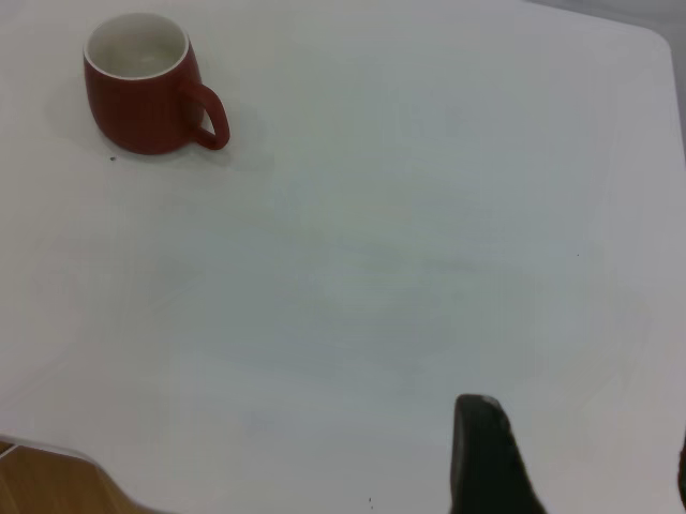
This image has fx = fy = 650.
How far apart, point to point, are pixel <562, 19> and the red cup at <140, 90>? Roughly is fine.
approximately 47 cm
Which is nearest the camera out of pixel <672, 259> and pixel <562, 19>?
pixel <672, 259>
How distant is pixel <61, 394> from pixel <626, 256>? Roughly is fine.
approximately 47 cm
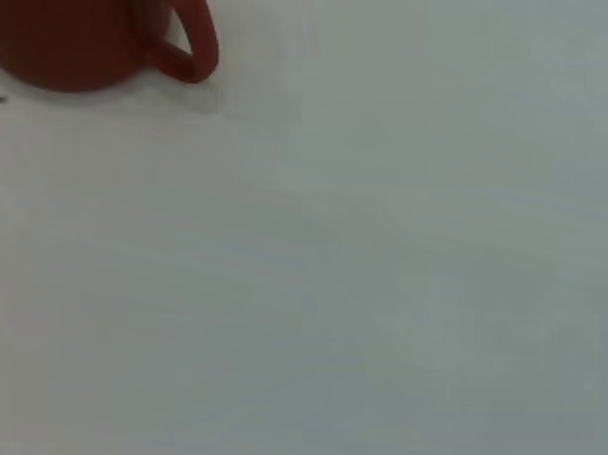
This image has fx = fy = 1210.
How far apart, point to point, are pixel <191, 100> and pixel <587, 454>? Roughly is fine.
approximately 25 cm
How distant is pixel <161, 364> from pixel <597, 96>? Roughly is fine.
approximately 26 cm
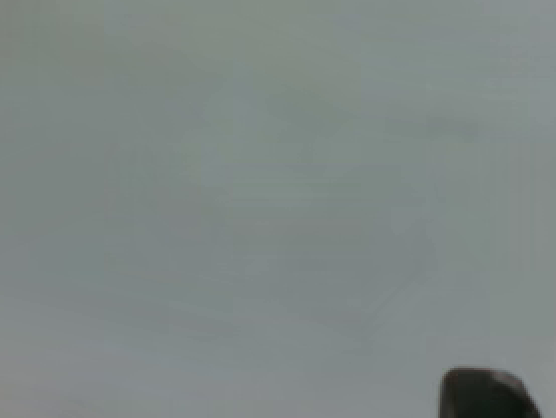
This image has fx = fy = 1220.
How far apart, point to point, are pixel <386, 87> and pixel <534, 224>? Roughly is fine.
approximately 9 cm
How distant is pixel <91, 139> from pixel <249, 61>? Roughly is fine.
approximately 8 cm
